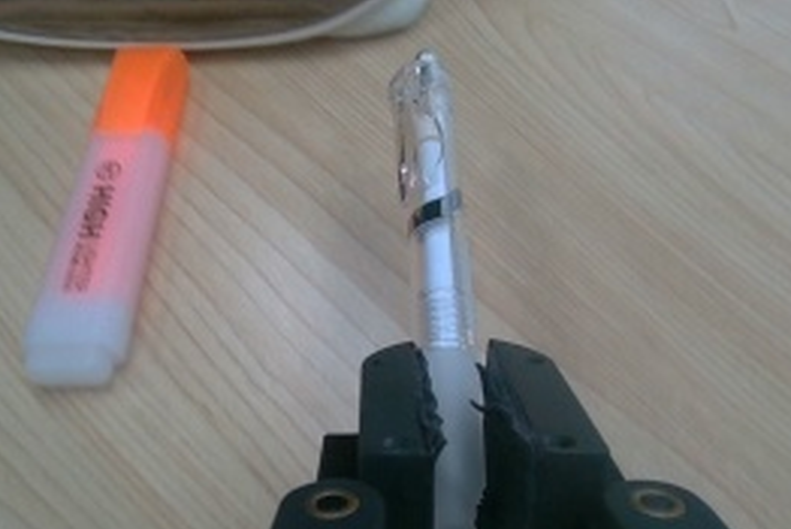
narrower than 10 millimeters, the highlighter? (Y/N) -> N
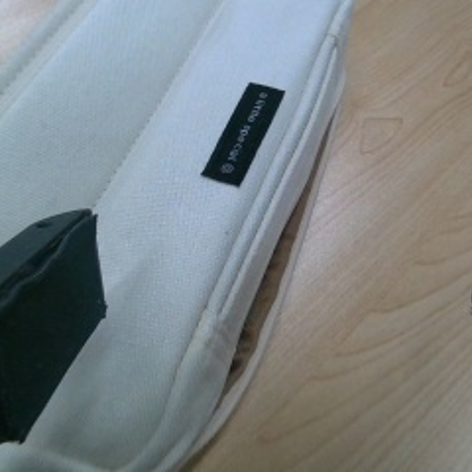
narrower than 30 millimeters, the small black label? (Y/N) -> Y
